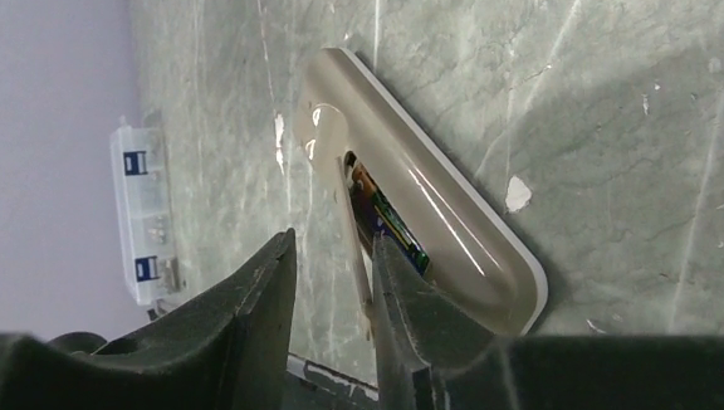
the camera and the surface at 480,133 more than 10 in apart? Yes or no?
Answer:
no
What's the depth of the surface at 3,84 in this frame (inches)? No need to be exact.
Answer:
Approximately 27 in.
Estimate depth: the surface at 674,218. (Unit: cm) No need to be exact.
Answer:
It's roughly 11 cm from the lens.
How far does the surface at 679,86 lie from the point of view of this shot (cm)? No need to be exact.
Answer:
Looks like 11 cm.
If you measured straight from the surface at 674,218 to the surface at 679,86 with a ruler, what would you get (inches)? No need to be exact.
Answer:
About 1 in apart.
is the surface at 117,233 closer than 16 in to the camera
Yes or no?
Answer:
no
